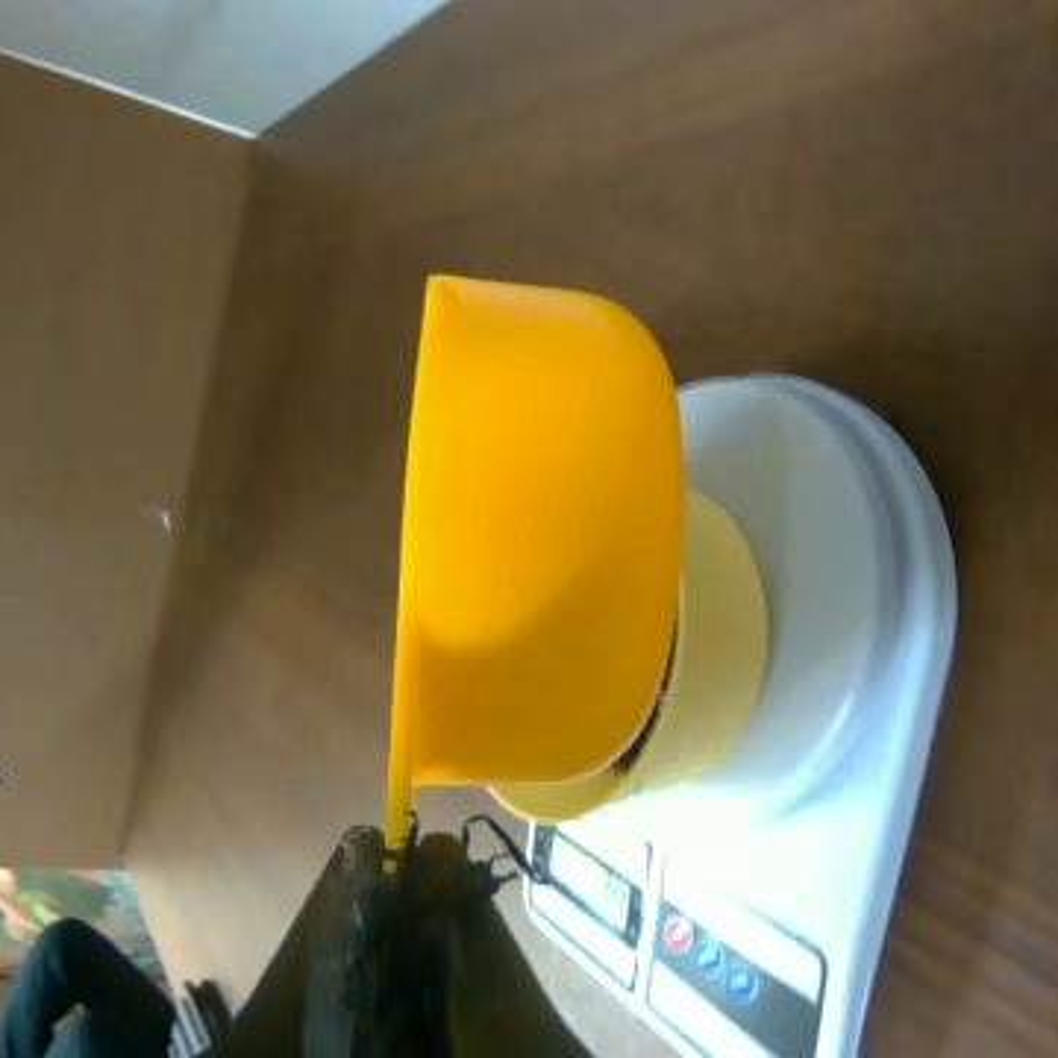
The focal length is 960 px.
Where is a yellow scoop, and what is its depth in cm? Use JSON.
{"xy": [542, 524], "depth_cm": 9.5}
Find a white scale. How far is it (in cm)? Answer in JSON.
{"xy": [718, 897], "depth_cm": 29.8}
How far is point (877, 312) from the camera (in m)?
0.305
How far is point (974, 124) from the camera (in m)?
0.284
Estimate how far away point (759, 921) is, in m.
0.283
